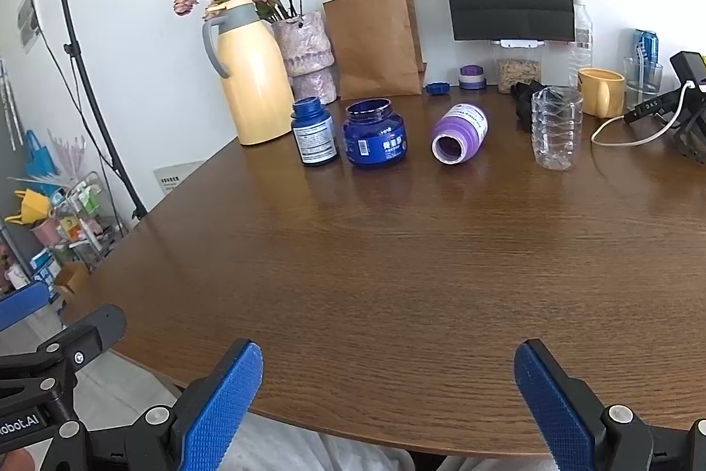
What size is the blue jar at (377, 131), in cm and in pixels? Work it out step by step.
Actual span ≈ 8.1 cm
Edge pixels: (344, 136), (404, 128)
Apparent span = √((404 - 344)² + (136 - 128)²) = 61 px
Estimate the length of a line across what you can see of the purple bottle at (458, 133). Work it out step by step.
Actual span ≈ 6.0 cm
Edge pixels: (442, 117), (476, 151)
Apparent span = √((476 - 442)² + (151 - 117)²) = 48 px
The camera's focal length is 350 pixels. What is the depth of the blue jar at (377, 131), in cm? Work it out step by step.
Distance = focal length · actual span / apparent span = 350 · 8.1 / 61 = 46.5 cm
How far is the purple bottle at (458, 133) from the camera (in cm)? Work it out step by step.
Distance = focal length · actual span / apparent span = 350 · 6.0 / 48 = 43.8 cm
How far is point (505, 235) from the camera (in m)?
0.323
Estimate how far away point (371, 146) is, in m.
0.446
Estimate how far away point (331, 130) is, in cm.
50.3
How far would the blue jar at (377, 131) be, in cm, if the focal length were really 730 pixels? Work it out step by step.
Distance = focal length · actual span / apparent span = 730 · 8.1 / 61 = 96.9 cm
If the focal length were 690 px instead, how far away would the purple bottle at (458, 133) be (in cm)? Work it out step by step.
Distance = focal length · actual span / apparent span = 690 · 6.0 / 48 = 86.2 cm
